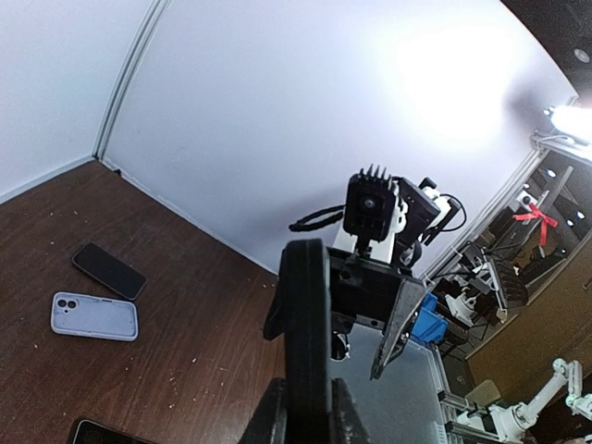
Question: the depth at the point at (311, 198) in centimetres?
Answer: 79.3 centimetres.

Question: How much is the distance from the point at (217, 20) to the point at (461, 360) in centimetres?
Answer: 333.7 centimetres.

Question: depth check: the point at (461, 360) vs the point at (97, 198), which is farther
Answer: The point at (461, 360).

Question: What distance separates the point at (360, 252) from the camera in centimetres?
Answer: 30.6 centimetres.

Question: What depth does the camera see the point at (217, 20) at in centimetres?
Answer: 62.1 centimetres.

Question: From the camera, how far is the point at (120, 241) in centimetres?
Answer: 59.0 centimetres.

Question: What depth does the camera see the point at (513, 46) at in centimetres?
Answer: 56.3 centimetres.

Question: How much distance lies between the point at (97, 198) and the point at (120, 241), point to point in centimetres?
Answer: 15.2 centimetres.

